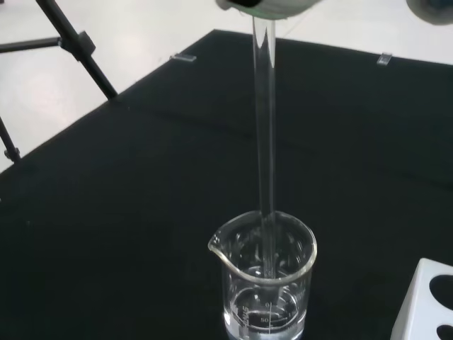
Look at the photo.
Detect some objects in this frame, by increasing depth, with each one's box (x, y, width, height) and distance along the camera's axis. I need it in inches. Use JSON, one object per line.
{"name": "clear glass beaker", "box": [208, 211, 109, 129], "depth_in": 11.5}
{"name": "black tripod", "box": [0, 0, 117, 162], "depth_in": 25.3}

